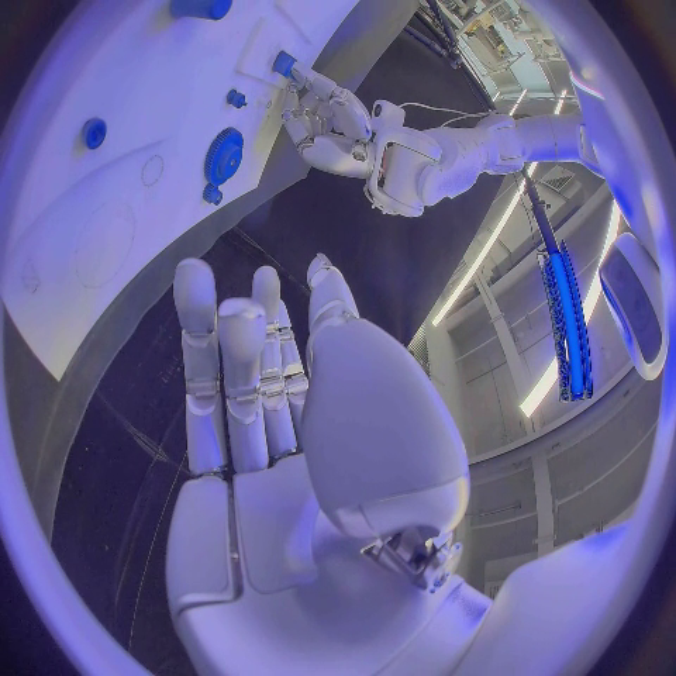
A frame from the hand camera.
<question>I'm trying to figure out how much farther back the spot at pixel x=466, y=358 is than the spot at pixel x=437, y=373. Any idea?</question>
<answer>about 61 cm</answer>
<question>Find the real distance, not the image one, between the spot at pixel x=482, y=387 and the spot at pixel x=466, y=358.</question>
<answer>about 51 cm</answer>
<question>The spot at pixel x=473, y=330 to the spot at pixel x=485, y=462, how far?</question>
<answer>about 176 cm</answer>
